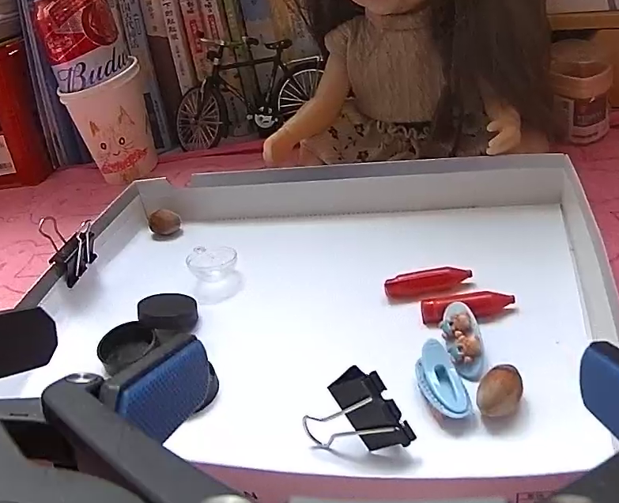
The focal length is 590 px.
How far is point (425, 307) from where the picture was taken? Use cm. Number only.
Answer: 28.5
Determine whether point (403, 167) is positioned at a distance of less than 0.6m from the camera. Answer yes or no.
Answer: Yes
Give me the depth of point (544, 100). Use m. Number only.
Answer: 0.382
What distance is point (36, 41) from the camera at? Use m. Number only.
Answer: 0.527
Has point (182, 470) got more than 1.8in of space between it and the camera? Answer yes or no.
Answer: Yes
